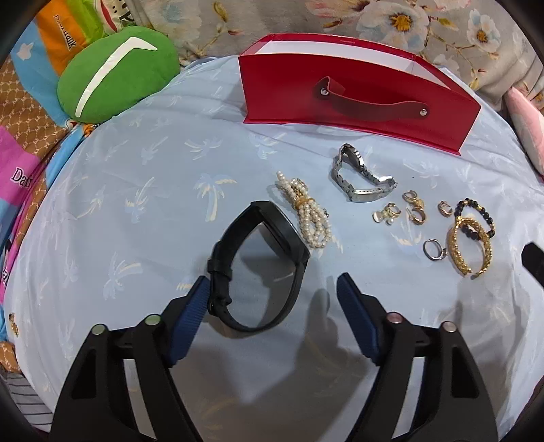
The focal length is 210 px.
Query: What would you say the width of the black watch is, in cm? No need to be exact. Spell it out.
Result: Six centimetres
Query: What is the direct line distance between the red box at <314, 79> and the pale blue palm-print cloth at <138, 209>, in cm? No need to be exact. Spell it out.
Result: Twenty-three centimetres
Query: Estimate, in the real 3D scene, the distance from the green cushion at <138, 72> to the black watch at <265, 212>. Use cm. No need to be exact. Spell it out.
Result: Fifty-five centimetres
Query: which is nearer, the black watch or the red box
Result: The black watch
